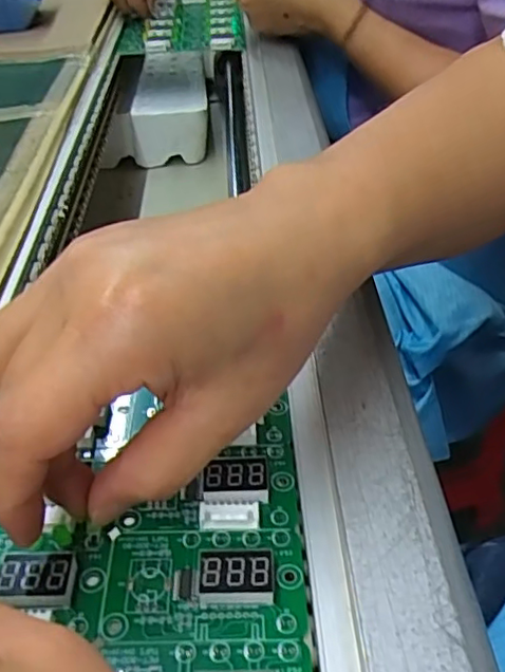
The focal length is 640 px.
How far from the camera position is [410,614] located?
18.5cm

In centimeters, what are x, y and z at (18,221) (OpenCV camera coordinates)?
(-13.2, -6.4, 35.9)

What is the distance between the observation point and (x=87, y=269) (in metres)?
0.173

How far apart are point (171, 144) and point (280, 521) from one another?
20.99 inches

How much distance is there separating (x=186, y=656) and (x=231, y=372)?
0.275 feet

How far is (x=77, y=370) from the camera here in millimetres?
162

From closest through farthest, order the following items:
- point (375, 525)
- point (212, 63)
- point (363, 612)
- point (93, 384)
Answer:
point (93, 384) < point (363, 612) < point (375, 525) < point (212, 63)

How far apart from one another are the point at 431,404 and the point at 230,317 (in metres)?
0.519

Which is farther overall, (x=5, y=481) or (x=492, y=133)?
(x=492, y=133)

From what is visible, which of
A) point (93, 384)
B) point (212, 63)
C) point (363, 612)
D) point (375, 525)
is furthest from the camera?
point (212, 63)

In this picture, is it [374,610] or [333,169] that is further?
[333,169]

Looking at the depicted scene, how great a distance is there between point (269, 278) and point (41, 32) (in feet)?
2.082

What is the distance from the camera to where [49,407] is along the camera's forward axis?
0.532 feet

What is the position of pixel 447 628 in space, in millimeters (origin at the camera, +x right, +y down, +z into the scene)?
(55, 82, 182)

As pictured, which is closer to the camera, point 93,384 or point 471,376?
point 93,384

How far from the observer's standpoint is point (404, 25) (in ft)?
1.811

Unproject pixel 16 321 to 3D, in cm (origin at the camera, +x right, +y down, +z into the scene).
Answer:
(-7.1, -0.4, 19.3)

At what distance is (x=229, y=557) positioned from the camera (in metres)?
0.203

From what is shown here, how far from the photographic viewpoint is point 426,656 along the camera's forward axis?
176 millimetres

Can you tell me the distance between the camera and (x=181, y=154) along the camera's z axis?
0.685 metres

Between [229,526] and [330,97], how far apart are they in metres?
0.515

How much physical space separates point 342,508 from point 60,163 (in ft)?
1.067

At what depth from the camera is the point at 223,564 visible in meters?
0.201
